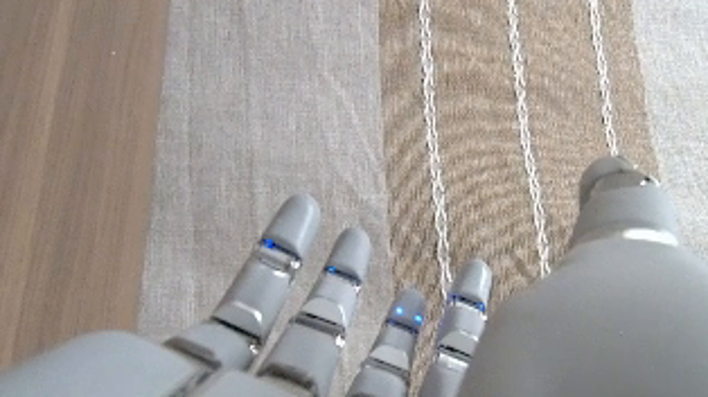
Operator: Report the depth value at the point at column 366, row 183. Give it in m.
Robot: 0.531
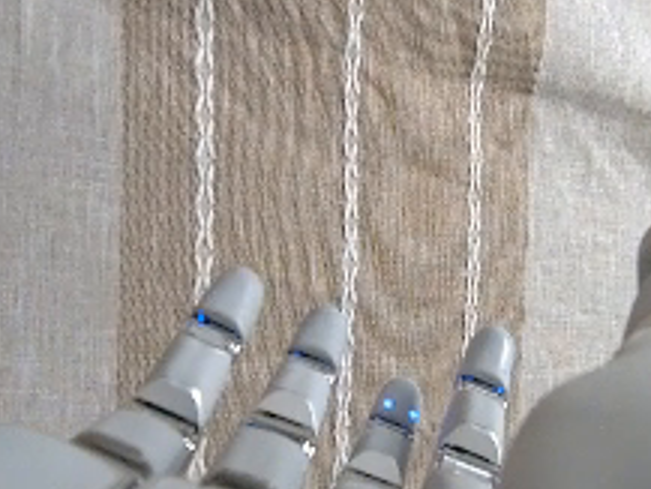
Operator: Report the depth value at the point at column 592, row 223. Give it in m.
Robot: 0.589
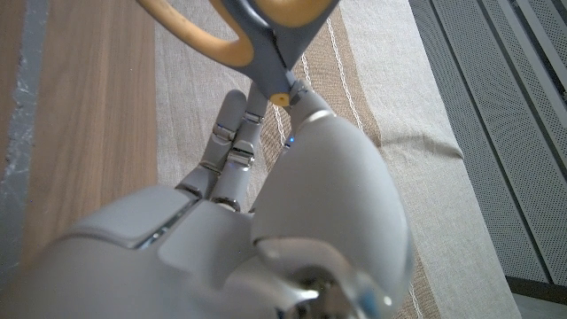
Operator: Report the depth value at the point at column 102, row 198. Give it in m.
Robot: 0.245
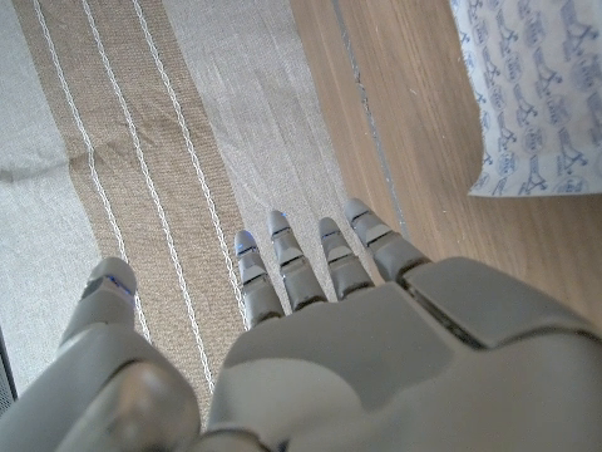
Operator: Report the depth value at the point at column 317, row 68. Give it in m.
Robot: 0.499
